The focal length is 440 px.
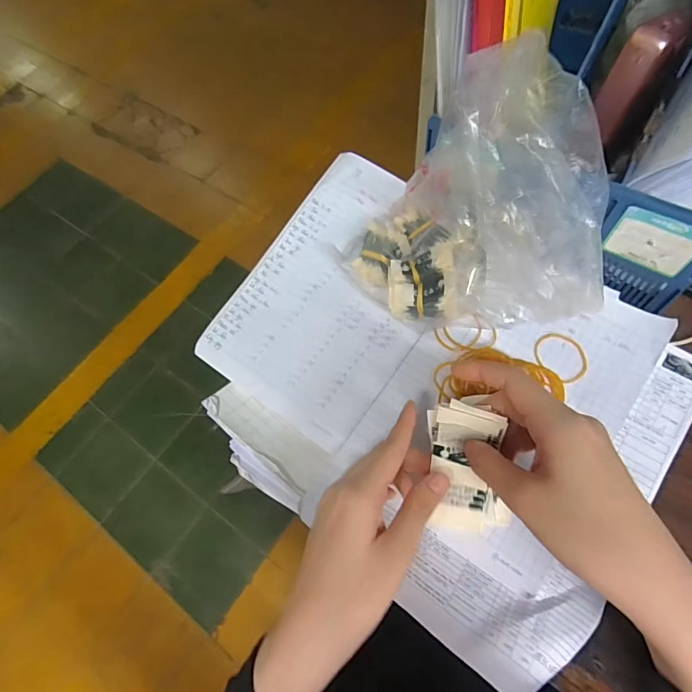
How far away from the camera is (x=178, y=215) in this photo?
5.033 feet

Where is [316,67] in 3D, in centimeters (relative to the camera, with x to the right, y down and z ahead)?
(-11.8, -112.0, 175.4)

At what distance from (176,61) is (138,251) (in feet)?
3.016

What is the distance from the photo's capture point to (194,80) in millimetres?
1694

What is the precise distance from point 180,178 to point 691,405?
157.8cm

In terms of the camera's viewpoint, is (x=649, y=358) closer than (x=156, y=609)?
Yes

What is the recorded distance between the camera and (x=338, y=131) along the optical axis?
65.83 inches

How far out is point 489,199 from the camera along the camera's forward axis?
0.846 feet

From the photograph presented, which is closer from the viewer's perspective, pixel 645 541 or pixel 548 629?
pixel 645 541

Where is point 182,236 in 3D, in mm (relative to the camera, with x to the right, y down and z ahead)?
(-538, -358, 1429)

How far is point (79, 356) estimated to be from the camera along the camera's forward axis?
4.577 feet

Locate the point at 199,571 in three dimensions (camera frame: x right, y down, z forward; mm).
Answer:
(-351, 540, 1045)

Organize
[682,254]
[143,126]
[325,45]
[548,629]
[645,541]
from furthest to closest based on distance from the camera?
[325,45] > [143,126] > [682,254] > [548,629] > [645,541]

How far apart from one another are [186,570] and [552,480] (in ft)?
3.497

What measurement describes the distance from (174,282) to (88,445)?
1.640 ft

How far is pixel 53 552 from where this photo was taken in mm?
1062

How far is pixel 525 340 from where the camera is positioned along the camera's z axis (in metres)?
0.372

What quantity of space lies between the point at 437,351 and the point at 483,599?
185 millimetres

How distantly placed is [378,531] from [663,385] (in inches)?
10.53

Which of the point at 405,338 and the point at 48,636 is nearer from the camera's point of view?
the point at 405,338

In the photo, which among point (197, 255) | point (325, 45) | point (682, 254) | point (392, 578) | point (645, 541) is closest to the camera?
point (645, 541)

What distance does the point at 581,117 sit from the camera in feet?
0.986

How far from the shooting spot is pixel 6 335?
130.4 centimetres
